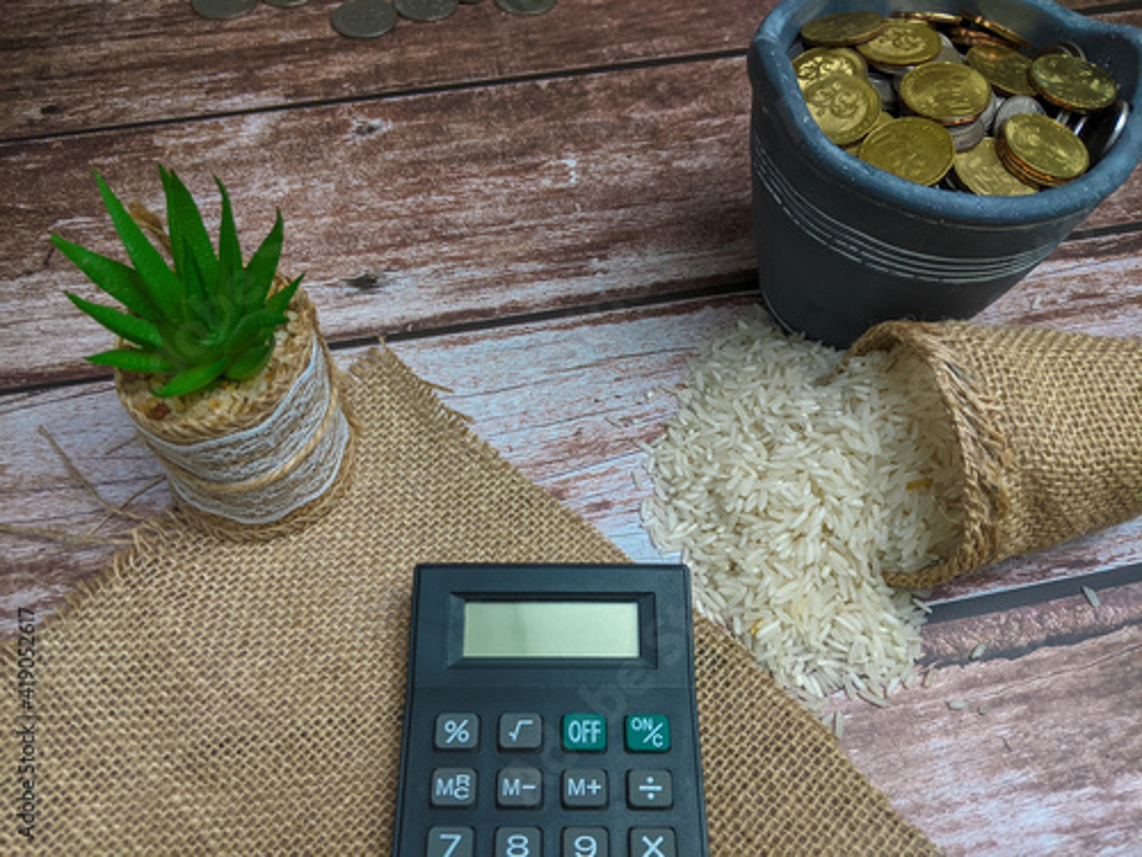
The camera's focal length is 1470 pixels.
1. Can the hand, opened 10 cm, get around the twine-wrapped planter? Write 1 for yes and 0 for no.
1
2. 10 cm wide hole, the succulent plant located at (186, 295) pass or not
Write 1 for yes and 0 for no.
1
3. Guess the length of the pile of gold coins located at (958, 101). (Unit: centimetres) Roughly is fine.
8
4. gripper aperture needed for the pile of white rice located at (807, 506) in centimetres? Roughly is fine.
8
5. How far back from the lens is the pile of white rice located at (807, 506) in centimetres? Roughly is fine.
36
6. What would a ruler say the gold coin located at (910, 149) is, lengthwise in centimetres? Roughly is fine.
2
